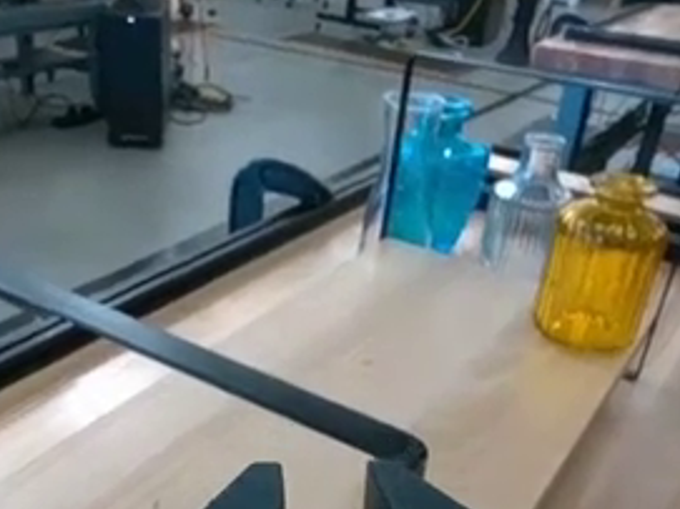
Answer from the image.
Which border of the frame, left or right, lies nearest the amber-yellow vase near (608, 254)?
right
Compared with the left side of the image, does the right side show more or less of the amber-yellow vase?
more
